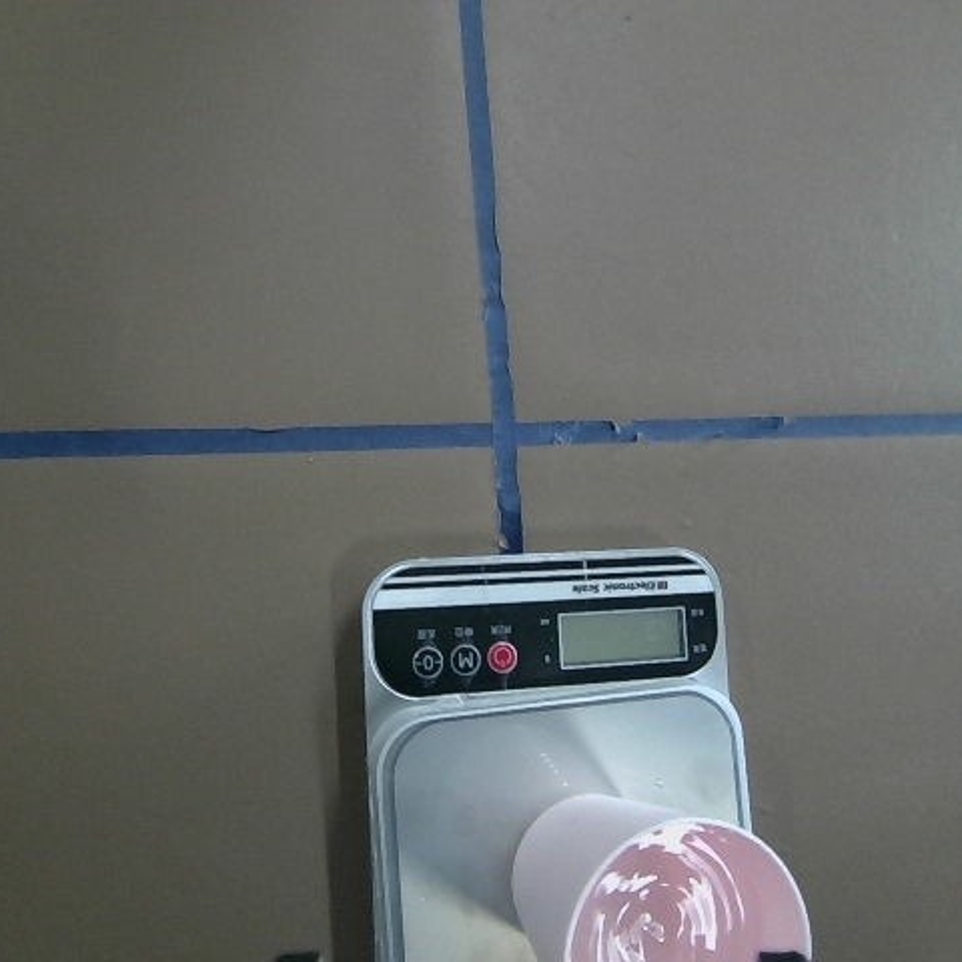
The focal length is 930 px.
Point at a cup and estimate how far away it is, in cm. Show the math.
Pixel: (622, 880)
Edges: (512, 877), (792, 877)
Span in the image = 792 - 512 = 280 px
Physical span ≈ 9.5 cm
Depth = focal length × physical span / span in the image = 930 × 9.5 / 280 = 31.6 cm
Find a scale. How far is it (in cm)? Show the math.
Pixel: (538, 680)
Edges: (370, 765), (742, 748)
Span in the image = √((742 - 370)² + (765 - 748)²) = 372 px
Physical span ≈ 14.6 cm
Depth = focal length × physical span / span in the image = 930 × 14.6 / 372 = 36.5 cm
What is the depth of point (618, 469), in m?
0.401
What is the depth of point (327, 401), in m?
0.373
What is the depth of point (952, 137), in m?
0.463
